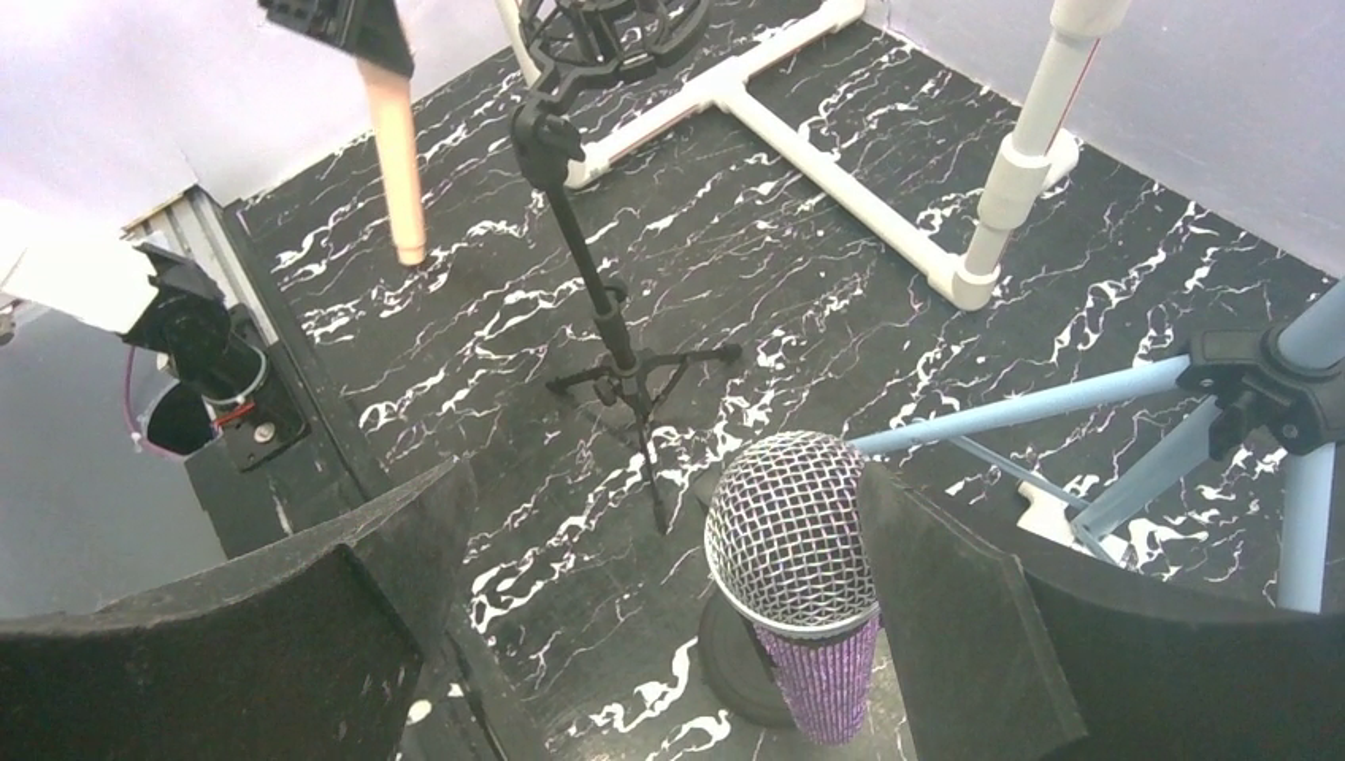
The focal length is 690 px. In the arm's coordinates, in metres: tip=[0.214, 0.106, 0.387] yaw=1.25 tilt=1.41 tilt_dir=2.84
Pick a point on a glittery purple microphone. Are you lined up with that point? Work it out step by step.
Glittery purple microphone: at (782, 523)
Spot straight below the gripper: (743, 691)
Offset right in the image ≈ 0.025 m
Offset up in the image ≈ -0.004 m
Image right, in the arm's axes = (cos(yaw), sin(yaw)) = (cos(1.25), sin(1.25)) = (0.315, 0.949)
Image up, in the arm's axes = (-sin(yaw), cos(yaw)) = (-0.949, 0.315)
Move = offset right × image right + offset up × image up = 0.025 × (0.315, 0.949) + (-0.004) × (-0.949, 0.315) = (0.012, 0.022) m
New position = tip + move = (0.214, 0.106) + (0.012, 0.022) = (0.226, 0.128) m
Distance to move = √(0.012² + 0.022²) = 0.025 m
Lined up (within 0.02 m)? 0.025 ≥ 0.02, so no
